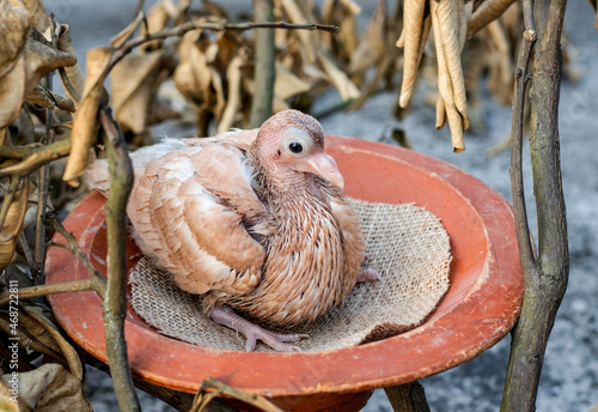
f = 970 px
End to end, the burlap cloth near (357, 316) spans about 190 mm.
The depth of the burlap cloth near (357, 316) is 591 mm.
